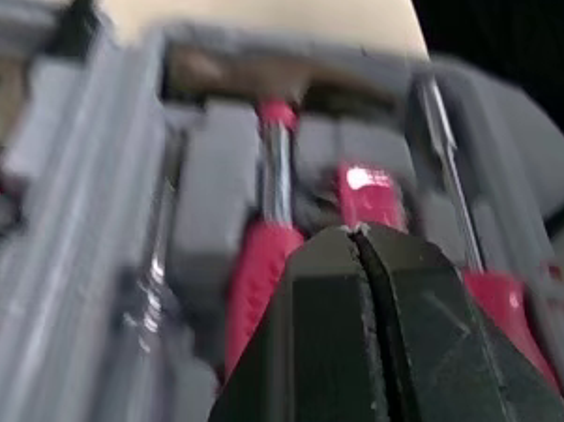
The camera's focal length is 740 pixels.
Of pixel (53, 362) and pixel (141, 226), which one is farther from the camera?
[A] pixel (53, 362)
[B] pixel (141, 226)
B
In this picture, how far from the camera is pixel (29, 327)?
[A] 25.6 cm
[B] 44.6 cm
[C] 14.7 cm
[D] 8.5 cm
C
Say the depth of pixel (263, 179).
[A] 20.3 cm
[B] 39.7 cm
A
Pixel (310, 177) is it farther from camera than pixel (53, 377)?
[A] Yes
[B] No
A
